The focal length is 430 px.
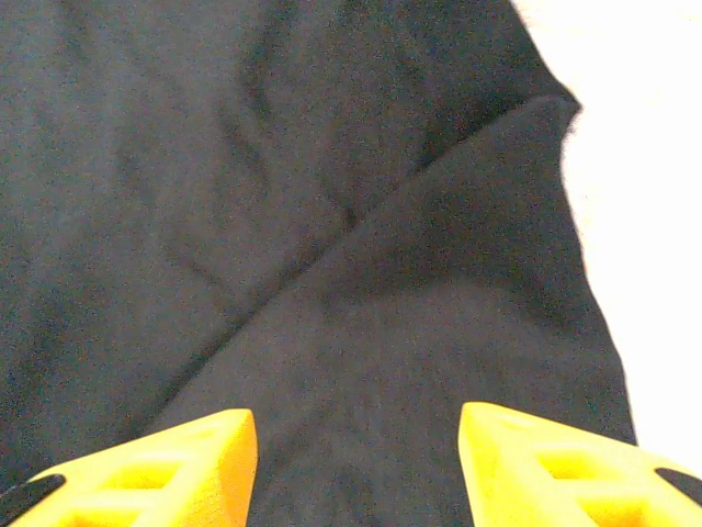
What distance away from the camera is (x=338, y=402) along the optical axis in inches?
6.09

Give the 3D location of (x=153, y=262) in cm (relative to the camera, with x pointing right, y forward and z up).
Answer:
(-8.3, 17.8, 0.0)

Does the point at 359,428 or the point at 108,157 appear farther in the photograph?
the point at 108,157

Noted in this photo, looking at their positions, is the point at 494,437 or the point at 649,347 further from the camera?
the point at 649,347

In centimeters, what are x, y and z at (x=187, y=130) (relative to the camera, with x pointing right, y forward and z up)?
(-6.5, 16.7, 5.2)

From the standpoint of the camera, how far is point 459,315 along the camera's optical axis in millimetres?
138

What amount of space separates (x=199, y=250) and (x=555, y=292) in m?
0.13

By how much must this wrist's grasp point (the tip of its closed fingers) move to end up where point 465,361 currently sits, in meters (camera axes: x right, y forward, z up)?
(0.036, 0.045, 0.004)

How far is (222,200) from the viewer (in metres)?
0.16

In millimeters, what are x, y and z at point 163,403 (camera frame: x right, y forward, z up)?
(-81, 182, -60)

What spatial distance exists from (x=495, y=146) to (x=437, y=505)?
0.12 m

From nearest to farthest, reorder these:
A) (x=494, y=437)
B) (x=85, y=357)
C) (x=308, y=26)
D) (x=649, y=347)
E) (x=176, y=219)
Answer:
(x=494, y=437)
(x=649, y=347)
(x=308, y=26)
(x=176, y=219)
(x=85, y=357)

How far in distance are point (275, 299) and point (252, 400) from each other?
4.1 cm

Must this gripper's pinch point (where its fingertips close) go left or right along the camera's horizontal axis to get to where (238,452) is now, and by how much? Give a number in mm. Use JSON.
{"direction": "left", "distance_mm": 23}

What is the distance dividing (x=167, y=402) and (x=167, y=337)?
28 mm

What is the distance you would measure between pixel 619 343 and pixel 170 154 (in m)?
0.17

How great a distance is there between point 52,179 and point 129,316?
0.07 metres

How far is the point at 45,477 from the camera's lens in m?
0.06

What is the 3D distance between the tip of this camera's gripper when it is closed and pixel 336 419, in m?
0.07

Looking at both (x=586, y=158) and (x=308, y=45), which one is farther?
(x=308, y=45)

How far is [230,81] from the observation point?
15.8 cm

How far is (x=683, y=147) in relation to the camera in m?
0.11

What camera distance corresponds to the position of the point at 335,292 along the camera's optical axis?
0.15 m

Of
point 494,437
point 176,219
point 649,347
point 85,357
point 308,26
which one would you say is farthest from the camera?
point 85,357

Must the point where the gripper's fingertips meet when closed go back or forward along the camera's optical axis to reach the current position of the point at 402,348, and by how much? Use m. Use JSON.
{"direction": "forward", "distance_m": 0.052}

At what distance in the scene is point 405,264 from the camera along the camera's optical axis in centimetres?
14.2

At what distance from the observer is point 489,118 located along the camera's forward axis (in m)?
0.13
